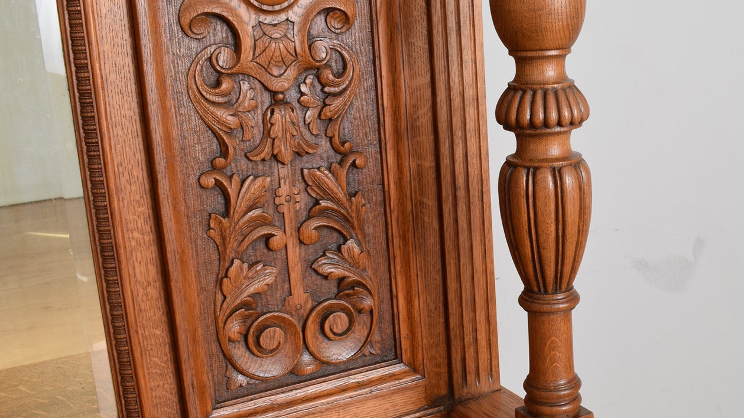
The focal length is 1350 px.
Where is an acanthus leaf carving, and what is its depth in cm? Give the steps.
Position in the image: (282, 136)
Opposite edges: (276, 157), (291, 103)
Apparent span = √((291 − 276)² + (157 − 103)²) = 56 px
Physical span ≈ 5.4 cm
Depth = focal length × physical span ÷ apparent span = 1350 × 5.4 ÷ 56 = 130.2 cm
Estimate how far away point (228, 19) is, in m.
1.249
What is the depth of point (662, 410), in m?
1.793
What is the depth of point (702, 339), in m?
1.803
